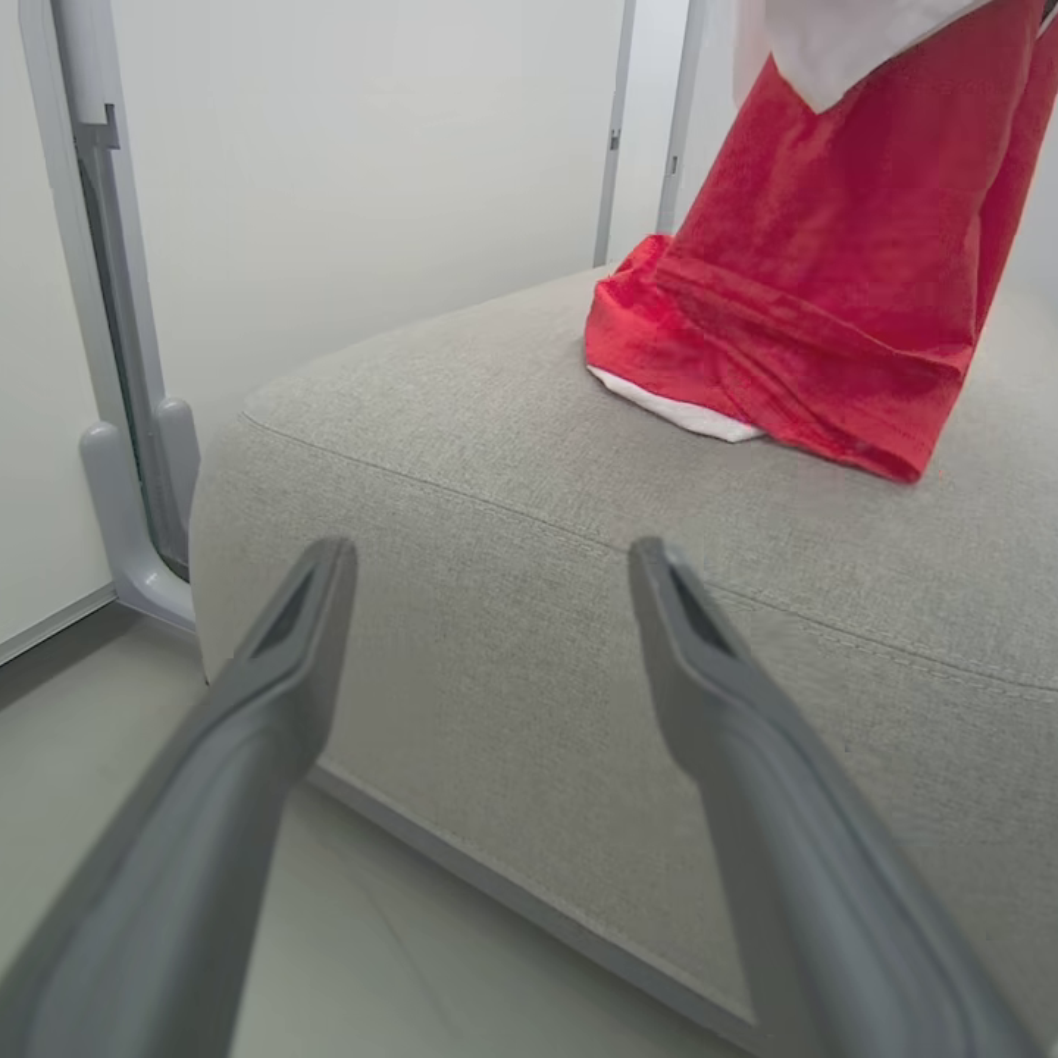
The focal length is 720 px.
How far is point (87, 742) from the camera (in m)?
0.628
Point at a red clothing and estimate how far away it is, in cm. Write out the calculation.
Position in the image: (792, 318)
Edges: (723, 146), (1008, 248)
Size in the image = √((1008 − 723)² + (248 − 146)²) = 303 px
True size ≈ 14.4 cm
Depth = focal length × true size / size in the image = 720 × 14.4 / 303 = 34.2 cm
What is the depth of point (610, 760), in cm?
33.5
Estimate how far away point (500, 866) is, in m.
0.411
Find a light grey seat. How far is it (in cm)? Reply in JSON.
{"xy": [944, 612], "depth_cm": 28.5}
